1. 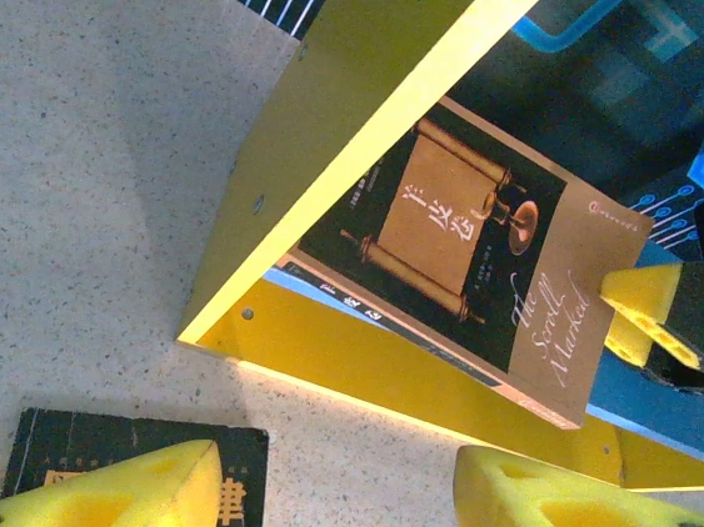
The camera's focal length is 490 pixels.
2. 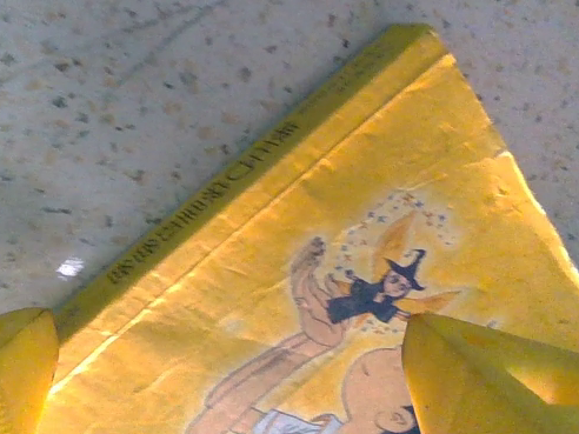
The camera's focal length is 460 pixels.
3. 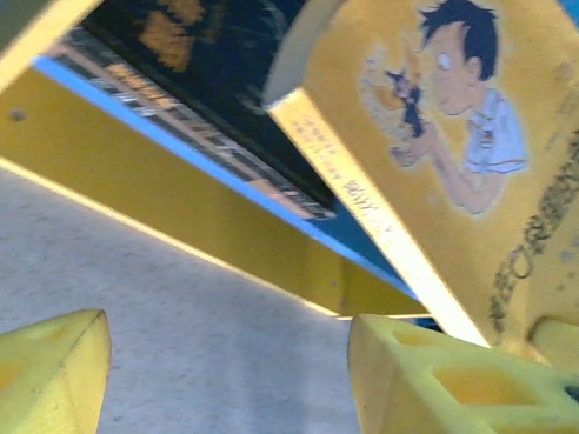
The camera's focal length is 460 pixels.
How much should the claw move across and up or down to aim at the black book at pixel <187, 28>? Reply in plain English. 0.024 meters to the left and 0.027 meters up, then it's aligned.
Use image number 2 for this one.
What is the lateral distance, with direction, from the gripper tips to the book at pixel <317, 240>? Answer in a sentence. I'd say 0.022 meters to the right.
